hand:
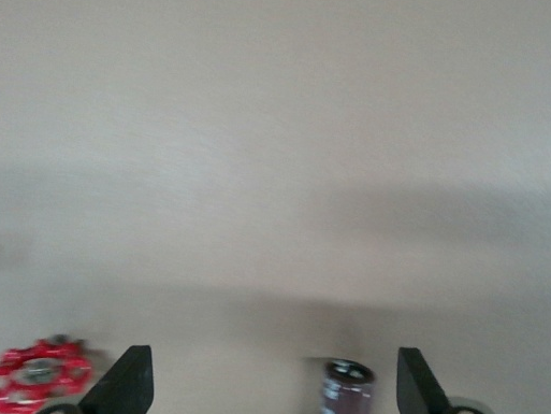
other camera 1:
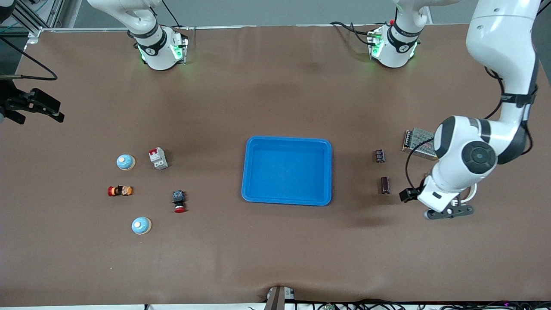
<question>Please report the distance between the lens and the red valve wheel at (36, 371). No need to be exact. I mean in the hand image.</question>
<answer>0.24 metres</answer>
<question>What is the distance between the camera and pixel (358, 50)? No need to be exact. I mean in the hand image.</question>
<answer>0.24 metres</answer>
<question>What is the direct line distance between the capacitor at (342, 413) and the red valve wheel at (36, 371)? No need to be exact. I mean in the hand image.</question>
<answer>0.17 metres</answer>
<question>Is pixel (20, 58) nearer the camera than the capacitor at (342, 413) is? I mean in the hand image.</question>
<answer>no</answer>
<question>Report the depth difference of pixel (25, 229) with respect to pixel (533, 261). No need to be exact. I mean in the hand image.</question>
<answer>0.04 metres</answer>
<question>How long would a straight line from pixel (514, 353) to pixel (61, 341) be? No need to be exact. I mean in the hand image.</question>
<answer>0.28 metres</answer>
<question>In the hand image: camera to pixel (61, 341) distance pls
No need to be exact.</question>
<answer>0.27 metres</answer>
